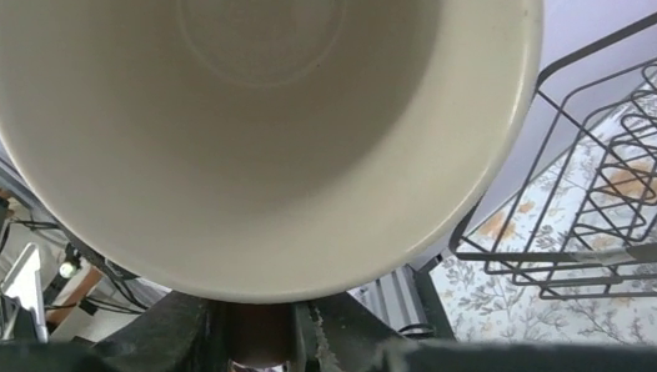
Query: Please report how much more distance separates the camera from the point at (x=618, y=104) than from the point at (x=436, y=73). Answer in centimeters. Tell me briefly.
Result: I'd say 56.0 cm.
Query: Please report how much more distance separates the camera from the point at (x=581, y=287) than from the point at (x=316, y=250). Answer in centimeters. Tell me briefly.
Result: I'd say 41.2 cm.
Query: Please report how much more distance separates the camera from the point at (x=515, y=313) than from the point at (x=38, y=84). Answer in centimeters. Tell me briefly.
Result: I'd say 45.6 cm.
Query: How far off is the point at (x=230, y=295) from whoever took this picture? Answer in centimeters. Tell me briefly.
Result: The camera is 8.7 cm from the point at (x=230, y=295).
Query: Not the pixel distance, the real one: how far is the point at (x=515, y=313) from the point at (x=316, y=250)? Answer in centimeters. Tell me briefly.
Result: roughly 50.0 cm
